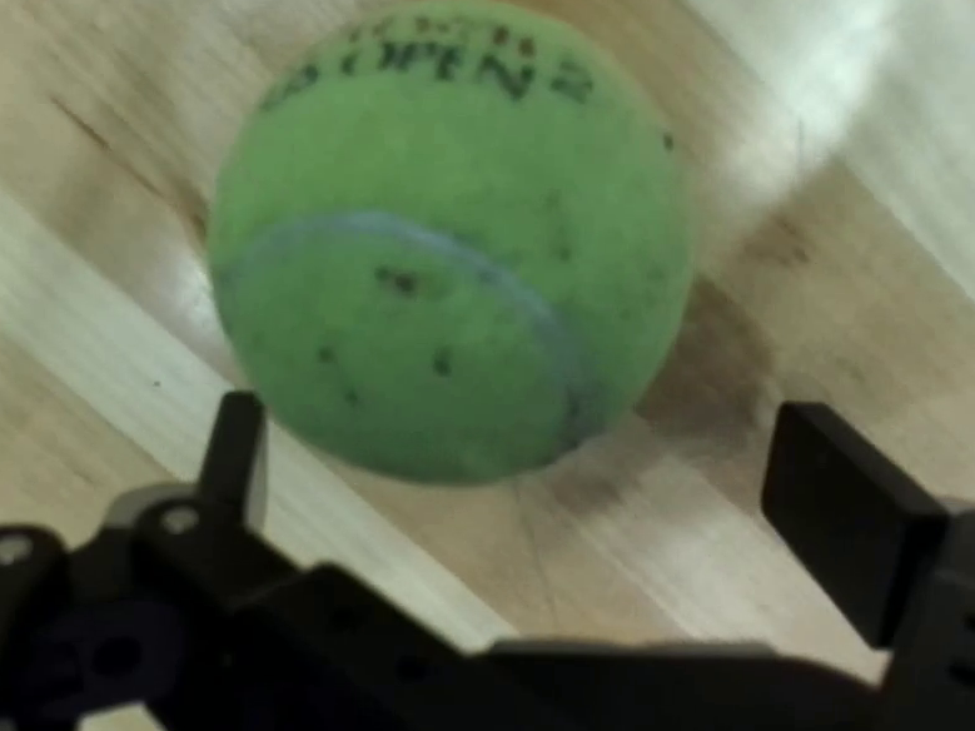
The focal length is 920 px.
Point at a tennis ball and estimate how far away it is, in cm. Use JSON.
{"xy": [451, 254], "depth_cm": 9.3}
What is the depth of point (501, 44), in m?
0.100
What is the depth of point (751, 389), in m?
0.169
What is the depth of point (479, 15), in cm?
10.5
